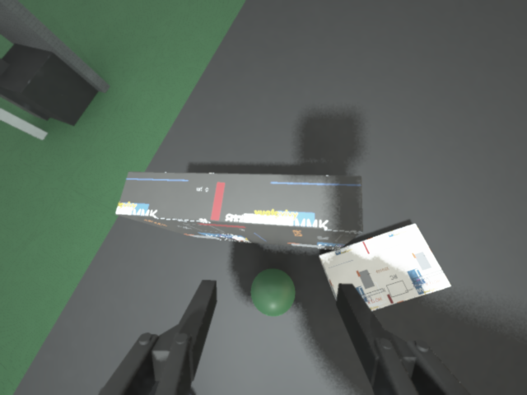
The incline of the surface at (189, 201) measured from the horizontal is 0°.
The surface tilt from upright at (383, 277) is 90°.
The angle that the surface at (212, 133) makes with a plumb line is 90°.
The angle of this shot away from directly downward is 21°.
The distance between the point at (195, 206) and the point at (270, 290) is 10 centimetres.
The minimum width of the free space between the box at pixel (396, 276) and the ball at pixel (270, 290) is 3 centimetres.
